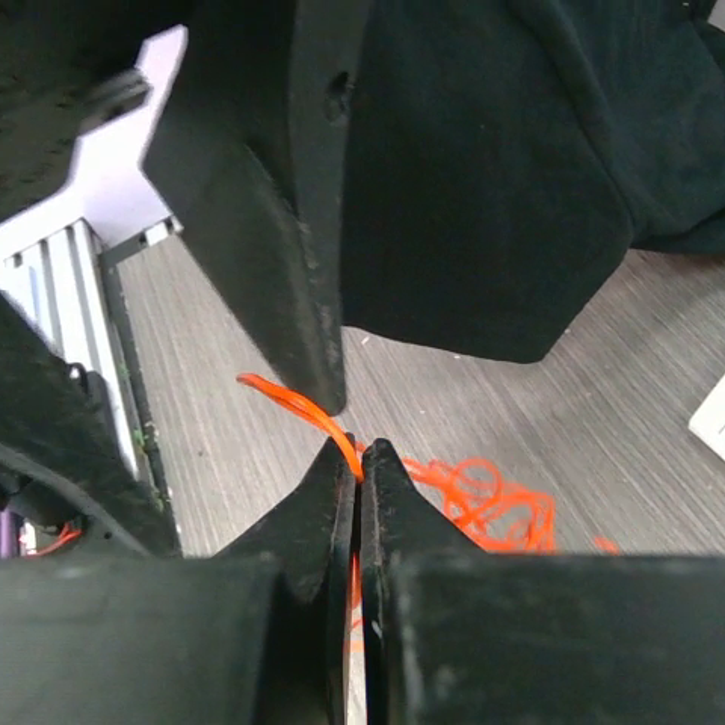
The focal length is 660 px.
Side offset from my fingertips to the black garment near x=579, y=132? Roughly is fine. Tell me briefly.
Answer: For the black garment: 9 cm right.
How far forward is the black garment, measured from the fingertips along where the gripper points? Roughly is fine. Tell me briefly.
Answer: I'd say 17 cm.
